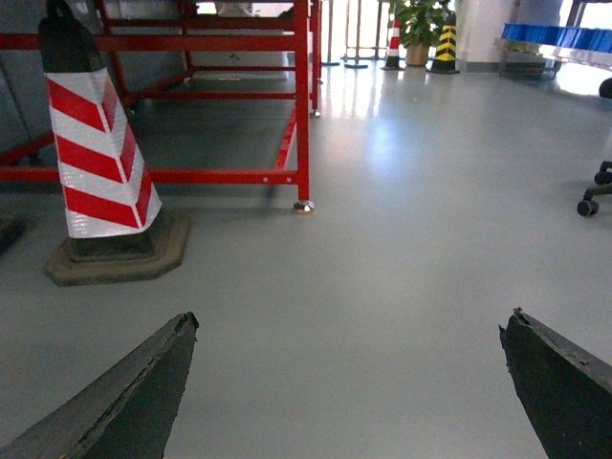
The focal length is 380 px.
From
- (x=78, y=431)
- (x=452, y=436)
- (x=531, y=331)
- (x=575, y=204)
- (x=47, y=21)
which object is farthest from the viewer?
(x=575, y=204)

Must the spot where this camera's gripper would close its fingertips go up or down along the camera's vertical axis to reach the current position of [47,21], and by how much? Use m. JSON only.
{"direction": "up", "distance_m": 0.516}

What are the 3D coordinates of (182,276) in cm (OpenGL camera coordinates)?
(-35.6, -10.7, -105.2)

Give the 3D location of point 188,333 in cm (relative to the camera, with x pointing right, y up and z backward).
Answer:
(-3.2, -2.5, -10.0)

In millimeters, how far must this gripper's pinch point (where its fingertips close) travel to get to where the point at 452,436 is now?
706

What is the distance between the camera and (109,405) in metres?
0.069

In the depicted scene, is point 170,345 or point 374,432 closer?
point 170,345

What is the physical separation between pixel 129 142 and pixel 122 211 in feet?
0.647

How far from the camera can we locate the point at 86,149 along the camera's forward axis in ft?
3.135

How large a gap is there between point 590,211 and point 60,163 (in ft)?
5.543

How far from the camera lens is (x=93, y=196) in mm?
1000

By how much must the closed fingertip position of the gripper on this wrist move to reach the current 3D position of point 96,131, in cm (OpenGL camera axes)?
(-54.2, 28.8, -84.1)

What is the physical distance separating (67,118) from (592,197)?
1.804 m

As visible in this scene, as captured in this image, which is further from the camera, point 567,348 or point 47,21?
point 47,21

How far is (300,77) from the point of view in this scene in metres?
1.137

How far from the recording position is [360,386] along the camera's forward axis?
762 mm

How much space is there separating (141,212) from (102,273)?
7.46 inches

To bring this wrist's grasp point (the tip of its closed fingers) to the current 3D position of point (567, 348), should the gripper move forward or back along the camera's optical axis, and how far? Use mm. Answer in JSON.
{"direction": "back", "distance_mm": 21}

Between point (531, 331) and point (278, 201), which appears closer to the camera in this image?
point (531, 331)

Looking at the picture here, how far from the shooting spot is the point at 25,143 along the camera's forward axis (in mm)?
1676

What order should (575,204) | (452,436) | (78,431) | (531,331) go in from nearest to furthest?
(78,431) < (531,331) < (452,436) < (575,204)

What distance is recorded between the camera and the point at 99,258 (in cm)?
106.4

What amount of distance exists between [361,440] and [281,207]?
0.897 metres

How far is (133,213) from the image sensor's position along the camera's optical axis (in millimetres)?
1030

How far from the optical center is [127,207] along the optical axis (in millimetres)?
1022

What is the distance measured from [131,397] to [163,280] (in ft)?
3.399

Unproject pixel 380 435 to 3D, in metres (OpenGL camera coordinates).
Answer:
(0.122, -0.353, -0.679)
